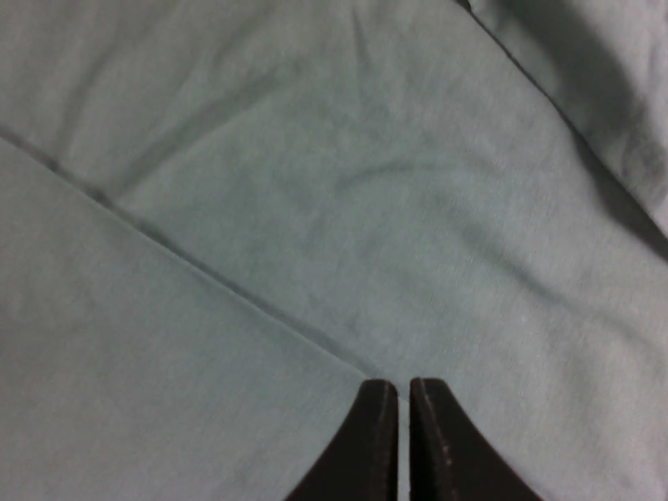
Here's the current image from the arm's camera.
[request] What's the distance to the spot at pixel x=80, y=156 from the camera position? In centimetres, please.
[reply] About 21.4 centimetres from the camera.
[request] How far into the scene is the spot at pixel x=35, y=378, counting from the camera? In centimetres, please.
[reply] 21.3 centimetres.
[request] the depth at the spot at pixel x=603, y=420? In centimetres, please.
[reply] About 23.6 centimetres from the camera.
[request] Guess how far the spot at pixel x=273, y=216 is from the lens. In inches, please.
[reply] Depth: 8.7 inches.
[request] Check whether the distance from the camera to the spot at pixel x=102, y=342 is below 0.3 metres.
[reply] Yep
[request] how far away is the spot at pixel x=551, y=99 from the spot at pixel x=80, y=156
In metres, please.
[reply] Around 0.166 metres.
